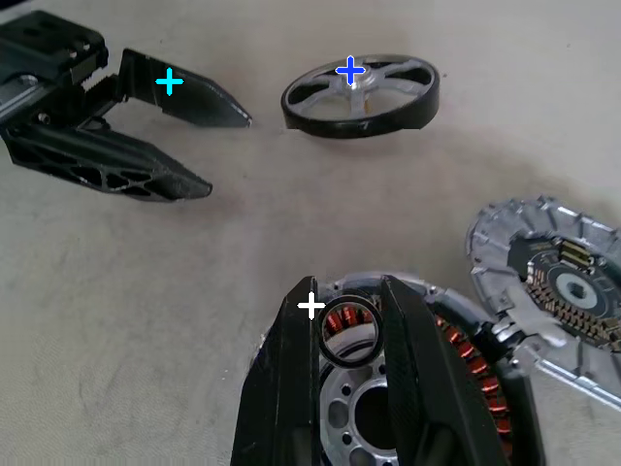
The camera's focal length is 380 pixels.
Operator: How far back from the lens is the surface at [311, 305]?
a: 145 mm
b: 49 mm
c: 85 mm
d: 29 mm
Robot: c
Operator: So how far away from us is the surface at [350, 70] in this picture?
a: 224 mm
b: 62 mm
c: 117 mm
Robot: a
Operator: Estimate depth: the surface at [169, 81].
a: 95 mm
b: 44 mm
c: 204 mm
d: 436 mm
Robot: c
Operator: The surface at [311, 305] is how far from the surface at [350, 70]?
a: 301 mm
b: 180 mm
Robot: b
